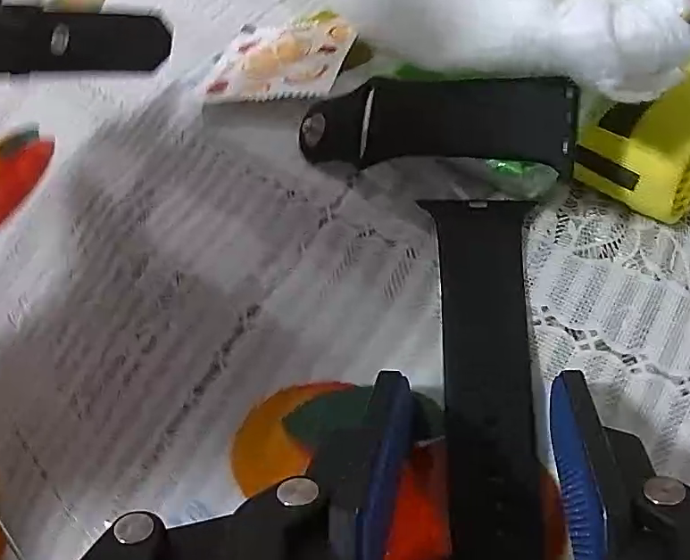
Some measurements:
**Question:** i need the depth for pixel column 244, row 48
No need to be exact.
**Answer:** 23 centimetres.

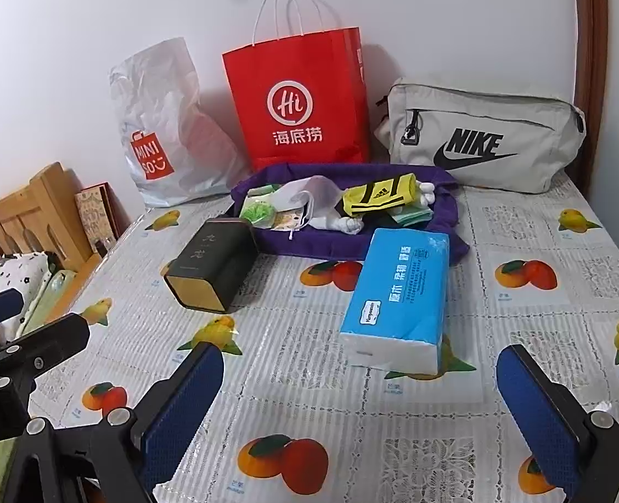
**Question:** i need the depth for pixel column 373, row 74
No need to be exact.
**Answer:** 61 centimetres.

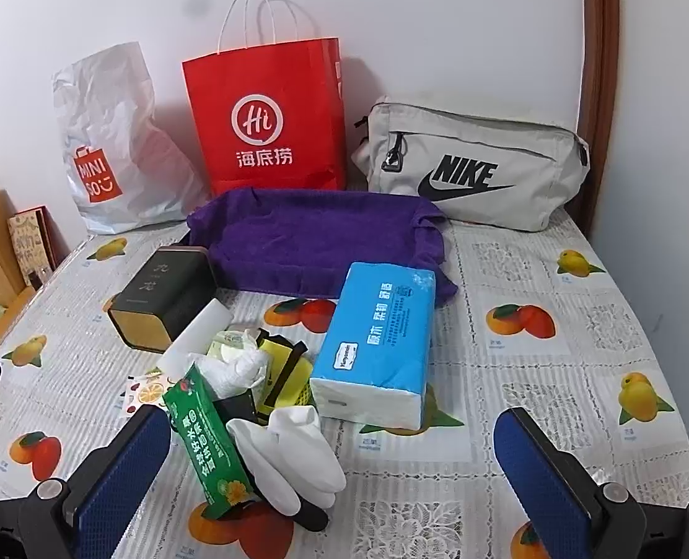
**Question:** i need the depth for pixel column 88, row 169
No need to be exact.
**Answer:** 51 centimetres.

